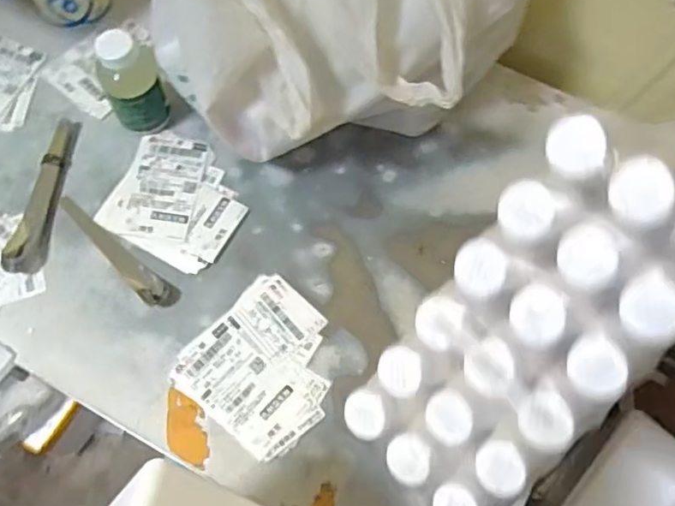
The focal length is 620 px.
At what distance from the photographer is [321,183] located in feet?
2.383

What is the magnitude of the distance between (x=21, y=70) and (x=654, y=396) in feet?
4.635

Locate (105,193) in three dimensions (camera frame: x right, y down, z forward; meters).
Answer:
(-0.267, -0.069, 0.717)

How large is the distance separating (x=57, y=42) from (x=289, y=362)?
1.657ft

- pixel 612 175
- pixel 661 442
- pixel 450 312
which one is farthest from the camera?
pixel 661 442

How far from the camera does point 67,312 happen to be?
662 mm

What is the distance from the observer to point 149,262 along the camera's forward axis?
0.682 meters

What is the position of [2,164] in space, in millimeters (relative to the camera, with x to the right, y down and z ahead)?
(-386, -102, 720)

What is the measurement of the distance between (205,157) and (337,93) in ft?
0.644

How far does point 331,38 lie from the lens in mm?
581

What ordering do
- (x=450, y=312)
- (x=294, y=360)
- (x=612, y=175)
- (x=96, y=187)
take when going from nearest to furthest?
1. (x=612, y=175)
2. (x=450, y=312)
3. (x=294, y=360)
4. (x=96, y=187)

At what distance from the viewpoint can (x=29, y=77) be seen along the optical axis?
2.508 ft

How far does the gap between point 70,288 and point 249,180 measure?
229 millimetres

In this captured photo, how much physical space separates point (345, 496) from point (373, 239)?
274 mm

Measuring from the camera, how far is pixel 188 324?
0.658 metres

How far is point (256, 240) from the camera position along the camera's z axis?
69.4 centimetres

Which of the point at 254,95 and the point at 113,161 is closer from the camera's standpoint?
the point at 254,95

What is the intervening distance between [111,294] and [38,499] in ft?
2.945

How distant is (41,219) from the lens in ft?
2.278

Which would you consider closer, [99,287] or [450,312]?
[450,312]

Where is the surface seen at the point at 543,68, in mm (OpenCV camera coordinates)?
(276, -247, 819)

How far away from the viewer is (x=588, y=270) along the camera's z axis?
1.308 feet

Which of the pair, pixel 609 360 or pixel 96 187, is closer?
pixel 609 360
